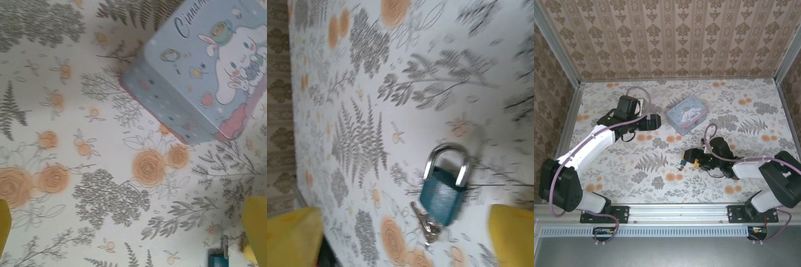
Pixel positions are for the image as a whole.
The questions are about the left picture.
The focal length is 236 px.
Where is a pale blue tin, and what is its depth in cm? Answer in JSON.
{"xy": [211, 61], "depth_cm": 23.5}
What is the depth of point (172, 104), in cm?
23.8
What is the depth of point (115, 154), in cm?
26.1
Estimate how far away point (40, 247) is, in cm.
21.9
